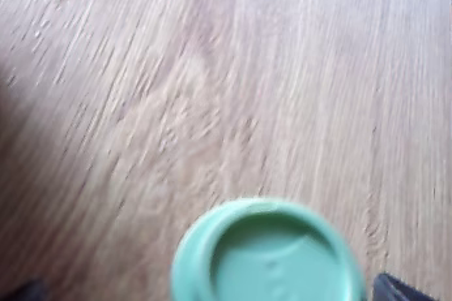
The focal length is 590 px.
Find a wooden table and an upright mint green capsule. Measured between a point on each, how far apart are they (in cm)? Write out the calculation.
Wooden table: pixel (191, 18), depth ≈ 19.6 cm
Upright mint green capsule: pixel (269, 295), depth ≈ 10.5 cm
Offset in the image plane ≈ 7.2 cm
Depth offset = 19.6 − 10.5 = 9.1 cm
Distance = √(offset in the image plane² + depth offset²) = √(7.2² + 9.1²) = 11.6 cm
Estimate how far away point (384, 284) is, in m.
0.12
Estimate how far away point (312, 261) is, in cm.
11.0
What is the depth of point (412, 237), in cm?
16.5
